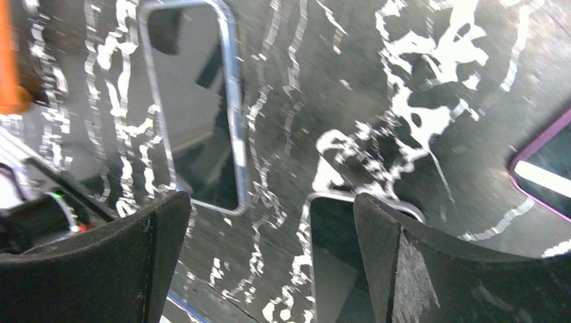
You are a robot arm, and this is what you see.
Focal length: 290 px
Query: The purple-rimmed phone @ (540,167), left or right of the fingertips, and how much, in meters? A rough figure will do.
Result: right: 0.12 m
